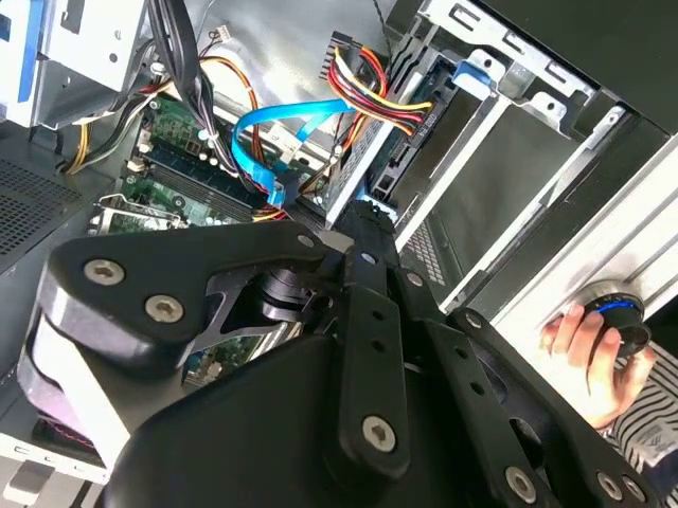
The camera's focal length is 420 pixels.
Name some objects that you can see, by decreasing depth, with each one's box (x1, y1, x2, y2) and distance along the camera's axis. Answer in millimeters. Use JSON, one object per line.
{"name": "green motherboard", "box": [107, 176, 238, 234], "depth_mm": 371}
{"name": "green motherboard", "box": [150, 97, 210, 157], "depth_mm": 339}
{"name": "black cable bundle", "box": [108, 39, 155, 112], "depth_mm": 243}
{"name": "black cable bundle", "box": [149, 0, 262, 193], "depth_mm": 206}
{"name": "multicolored power cable", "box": [328, 48, 432, 135], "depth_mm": 194}

